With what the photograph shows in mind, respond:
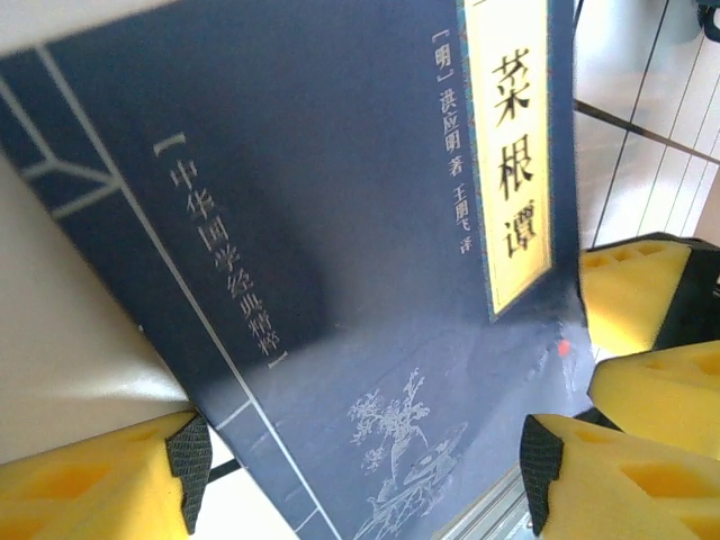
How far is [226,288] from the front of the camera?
0.263 feet

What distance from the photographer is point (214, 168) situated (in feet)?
0.235

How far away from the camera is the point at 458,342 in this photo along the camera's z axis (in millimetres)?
135

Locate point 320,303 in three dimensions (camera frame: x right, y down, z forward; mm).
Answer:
(-8, 7, 95)

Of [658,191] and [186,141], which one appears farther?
[658,191]

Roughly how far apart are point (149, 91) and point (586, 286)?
180 millimetres

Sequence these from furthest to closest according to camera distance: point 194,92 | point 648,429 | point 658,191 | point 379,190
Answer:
point 658,191, point 648,429, point 379,190, point 194,92

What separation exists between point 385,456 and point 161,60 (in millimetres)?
115

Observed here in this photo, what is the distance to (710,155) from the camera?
1.444 feet

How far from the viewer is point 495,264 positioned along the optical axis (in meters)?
0.133

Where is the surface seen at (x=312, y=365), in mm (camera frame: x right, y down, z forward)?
(-10, 21, 99)

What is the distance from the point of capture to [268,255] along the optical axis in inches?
3.28

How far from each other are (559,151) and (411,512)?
5.13 inches

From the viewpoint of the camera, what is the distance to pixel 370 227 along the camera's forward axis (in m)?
0.097

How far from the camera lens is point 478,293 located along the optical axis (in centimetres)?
13.3

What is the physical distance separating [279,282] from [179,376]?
0.081 feet

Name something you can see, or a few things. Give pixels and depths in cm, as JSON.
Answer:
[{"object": "book", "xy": [339, 258], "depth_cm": 9.4}]

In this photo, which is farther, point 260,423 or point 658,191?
point 658,191
